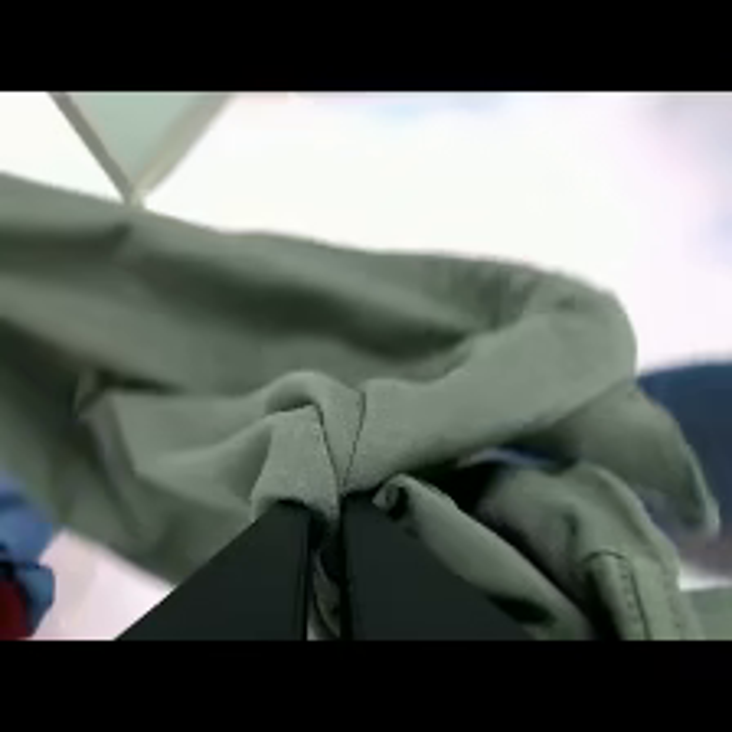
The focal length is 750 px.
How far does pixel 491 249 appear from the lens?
0.836m

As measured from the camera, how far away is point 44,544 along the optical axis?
2.677 ft

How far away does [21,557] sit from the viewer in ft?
2.627

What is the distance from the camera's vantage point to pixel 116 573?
30.19 inches
